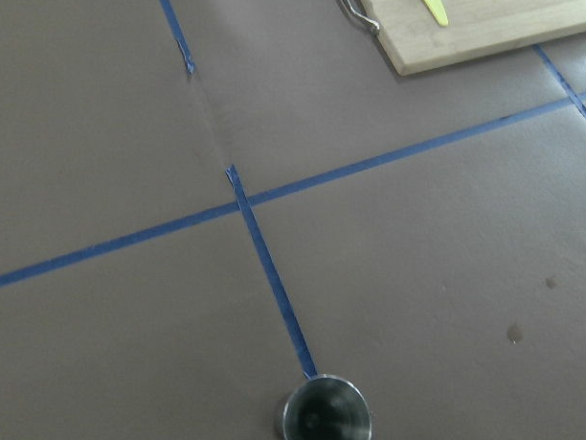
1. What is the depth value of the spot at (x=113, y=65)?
45.0 centimetres
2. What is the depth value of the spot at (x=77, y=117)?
42.2 centimetres
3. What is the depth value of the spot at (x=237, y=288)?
37.7 centimetres
